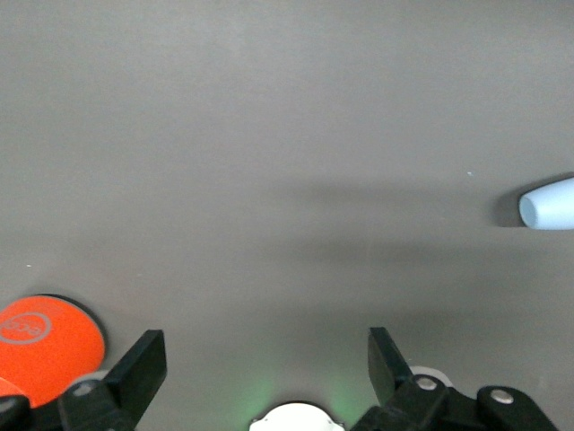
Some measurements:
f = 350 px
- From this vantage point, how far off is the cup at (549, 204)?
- ~48.1 cm
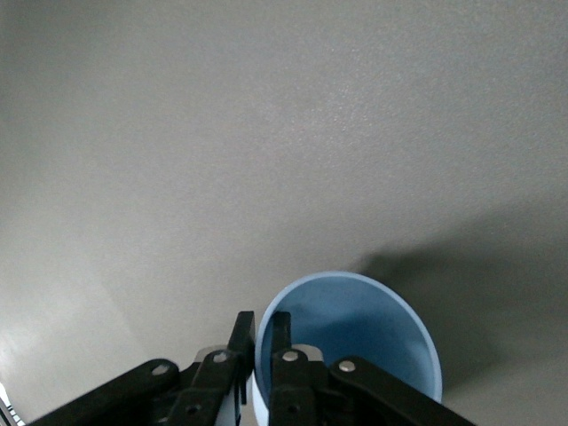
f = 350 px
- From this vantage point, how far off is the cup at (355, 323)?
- ~18.5 cm
